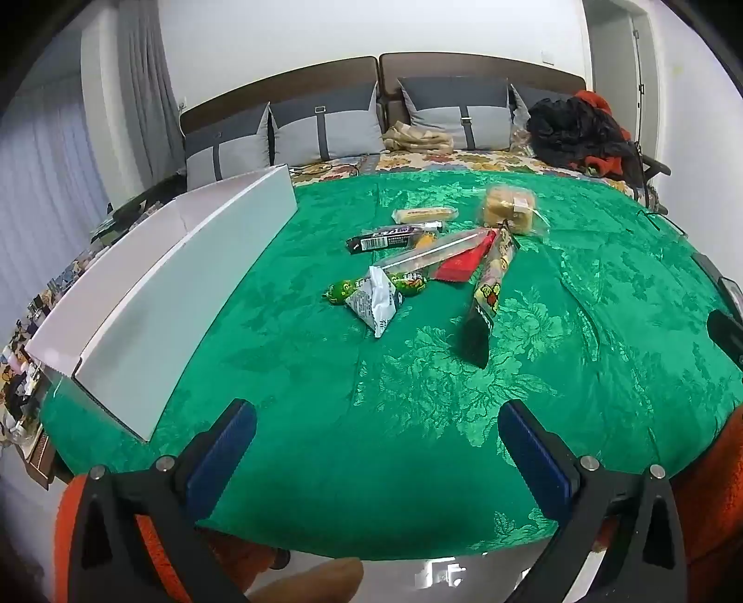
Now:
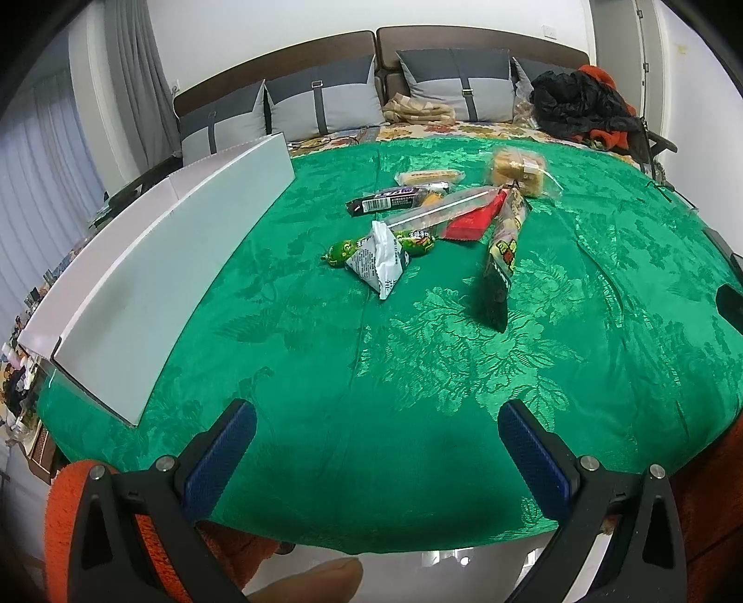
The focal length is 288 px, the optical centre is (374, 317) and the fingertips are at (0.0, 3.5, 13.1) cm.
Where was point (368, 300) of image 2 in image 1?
[364, 337]
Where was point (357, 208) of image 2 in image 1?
[356, 246]
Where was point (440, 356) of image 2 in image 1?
[426, 390]
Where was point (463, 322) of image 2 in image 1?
[449, 359]
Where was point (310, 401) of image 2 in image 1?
[311, 427]
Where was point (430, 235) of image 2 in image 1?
[422, 277]
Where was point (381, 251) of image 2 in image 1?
[377, 294]
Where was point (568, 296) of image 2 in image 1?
[548, 333]
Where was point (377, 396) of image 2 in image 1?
[371, 423]
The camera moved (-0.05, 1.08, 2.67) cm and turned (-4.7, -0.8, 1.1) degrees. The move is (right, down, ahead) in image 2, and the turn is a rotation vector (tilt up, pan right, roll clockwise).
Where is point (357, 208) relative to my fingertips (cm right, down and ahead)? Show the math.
Match in image 1: (356, 246)
Lens distortion: too large to triangulate
Estimated depth ≈ 32.7 cm
Right of the camera ≈ -2.0 cm
Down from the camera ≈ -13.2 cm
From the fingertips = (right, down, depth) - fingertips = (-2.0, -13.2, 32.7) - (0.0, 3.5, 13.1) = (-2.0, -16.7, 19.6) cm
Between the fingers? no
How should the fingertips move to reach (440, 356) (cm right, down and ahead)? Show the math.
Match in image 1: (426, 390)
Lens distortion: too large to triangulate
Estimated depth ≈ 18.6 cm
Right of the camera ≈ 4.4 cm
Down from the camera ≈ 2.6 cm
From the fingertips = (right, down, depth) - fingertips = (4.4, 2.6, 18.6) - (0.0, 3.5, 13.1) = (4.4, -0.9, 5.5) cm
Between the fingers? no
